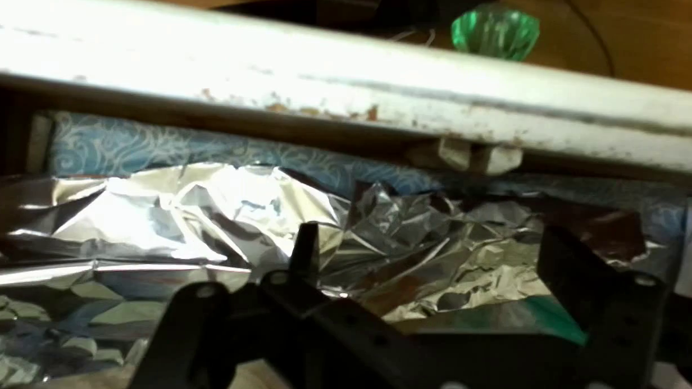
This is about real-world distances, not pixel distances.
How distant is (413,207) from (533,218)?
0.057m

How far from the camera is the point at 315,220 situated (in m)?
0.183

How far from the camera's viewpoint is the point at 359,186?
187 mm

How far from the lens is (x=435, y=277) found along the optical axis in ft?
0.603

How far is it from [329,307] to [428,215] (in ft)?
0.332

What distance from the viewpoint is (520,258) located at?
7.40 inches

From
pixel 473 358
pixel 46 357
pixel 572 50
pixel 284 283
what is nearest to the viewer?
pixel 473 358

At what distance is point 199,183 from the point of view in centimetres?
18.1

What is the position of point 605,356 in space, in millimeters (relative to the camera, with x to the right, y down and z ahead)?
(49, 31, 78)

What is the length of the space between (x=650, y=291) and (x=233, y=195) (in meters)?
0.151

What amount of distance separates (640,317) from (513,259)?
0.096 metres

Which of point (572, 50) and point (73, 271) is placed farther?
point (572, 50)

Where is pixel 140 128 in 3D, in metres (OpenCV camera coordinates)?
(-0.089, -0.029, 0.179)

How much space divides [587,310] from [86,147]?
0.660 feet

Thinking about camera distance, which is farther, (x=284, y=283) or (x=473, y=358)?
(x=284, y=283)

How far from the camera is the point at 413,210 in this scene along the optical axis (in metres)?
0.186

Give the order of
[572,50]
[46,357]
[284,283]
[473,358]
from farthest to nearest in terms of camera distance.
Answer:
1. [572,50]
2. [46,357]
3. [284,283]
4. [473,358]

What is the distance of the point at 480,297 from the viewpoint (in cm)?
18.6

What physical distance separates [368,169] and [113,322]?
0.127 m

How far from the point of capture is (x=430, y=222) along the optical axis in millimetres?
186

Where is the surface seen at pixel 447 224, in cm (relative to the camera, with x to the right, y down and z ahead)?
(4.6, 1.3, 18.6)

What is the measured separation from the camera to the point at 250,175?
182mm
